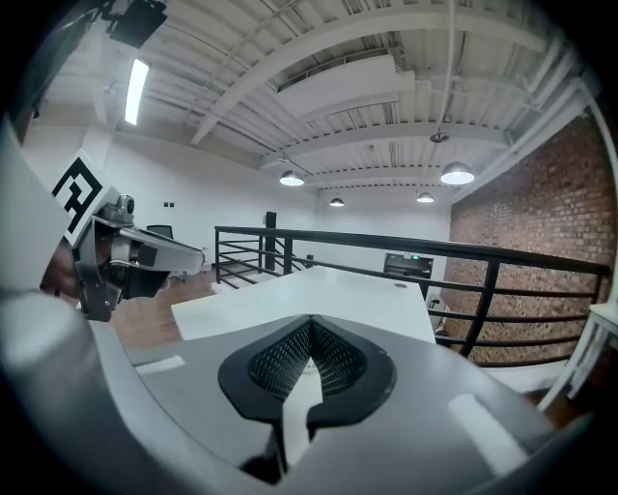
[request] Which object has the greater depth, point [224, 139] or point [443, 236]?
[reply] point [443, 236]
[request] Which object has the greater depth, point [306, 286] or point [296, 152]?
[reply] point [296, 152]
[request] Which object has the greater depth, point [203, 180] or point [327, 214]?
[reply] point [327, 214]
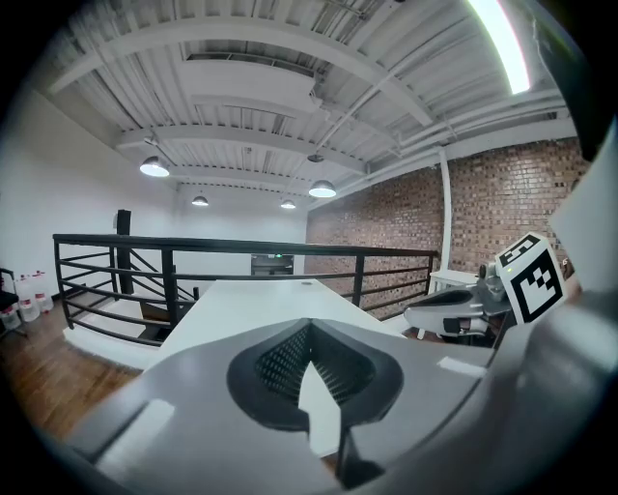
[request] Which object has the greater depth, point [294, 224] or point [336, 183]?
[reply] point [294, 224]
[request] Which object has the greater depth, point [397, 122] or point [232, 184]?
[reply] point [232, 184]
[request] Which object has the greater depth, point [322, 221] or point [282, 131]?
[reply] point [322, 221]
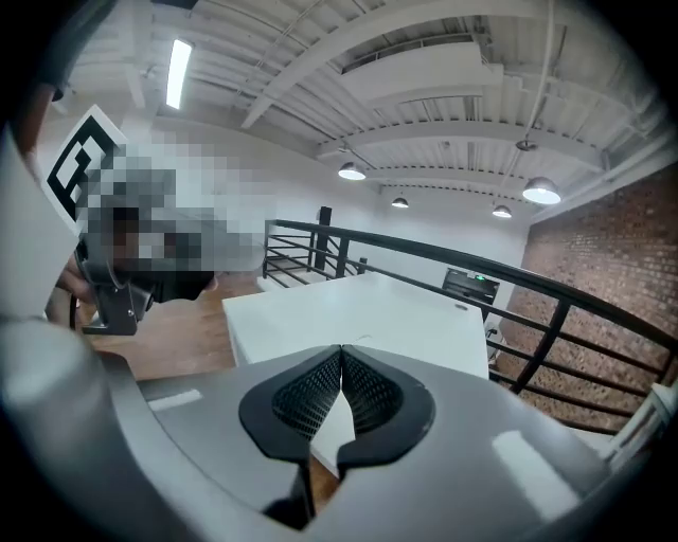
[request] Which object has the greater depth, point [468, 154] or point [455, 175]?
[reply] point [455, 175]
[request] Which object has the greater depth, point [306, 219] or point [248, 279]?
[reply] point [306, 219]
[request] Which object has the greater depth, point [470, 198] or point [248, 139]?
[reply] point [470, 198]
